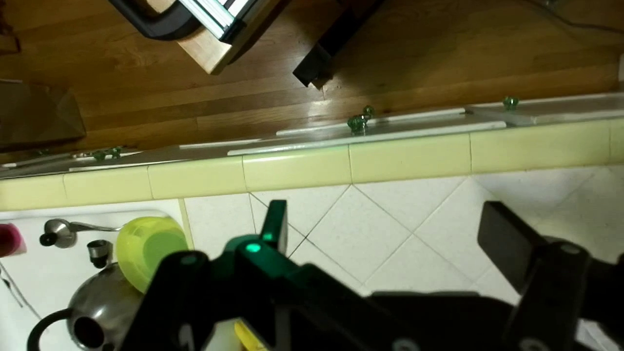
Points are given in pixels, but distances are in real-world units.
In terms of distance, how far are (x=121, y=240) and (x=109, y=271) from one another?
0.119 metres

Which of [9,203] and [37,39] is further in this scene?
[37,39]

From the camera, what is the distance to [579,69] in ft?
3.911

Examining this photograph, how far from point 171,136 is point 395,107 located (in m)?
0.945

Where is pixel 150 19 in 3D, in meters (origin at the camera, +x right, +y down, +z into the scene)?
(-0.228, -0.219, 0.497)

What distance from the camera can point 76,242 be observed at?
830 millimetres

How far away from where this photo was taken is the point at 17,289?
2.951 ft

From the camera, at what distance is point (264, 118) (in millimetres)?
1441

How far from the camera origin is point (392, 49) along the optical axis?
1287mm

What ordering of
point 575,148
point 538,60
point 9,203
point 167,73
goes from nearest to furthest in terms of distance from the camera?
point 575,148 < point 9,203 < point 538,60 < point 167,73

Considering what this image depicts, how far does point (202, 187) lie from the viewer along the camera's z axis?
1.760 feet

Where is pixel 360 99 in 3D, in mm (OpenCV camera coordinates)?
(174, -292, 1349)

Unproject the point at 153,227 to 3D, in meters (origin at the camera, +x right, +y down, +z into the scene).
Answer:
(-0.329, 0.104, 0.729)

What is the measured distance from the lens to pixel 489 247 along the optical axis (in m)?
0.152

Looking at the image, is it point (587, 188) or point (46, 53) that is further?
point (46, 53)

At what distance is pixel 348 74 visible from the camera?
1338mm

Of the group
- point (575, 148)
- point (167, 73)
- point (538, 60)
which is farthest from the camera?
point (167, 73)

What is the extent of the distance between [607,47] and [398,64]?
2.172ft

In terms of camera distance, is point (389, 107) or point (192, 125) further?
point (192, 125)

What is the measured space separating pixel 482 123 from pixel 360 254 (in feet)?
0.855

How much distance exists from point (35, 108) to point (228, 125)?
0.759m

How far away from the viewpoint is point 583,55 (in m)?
1.183

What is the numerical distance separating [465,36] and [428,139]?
964 millimetres
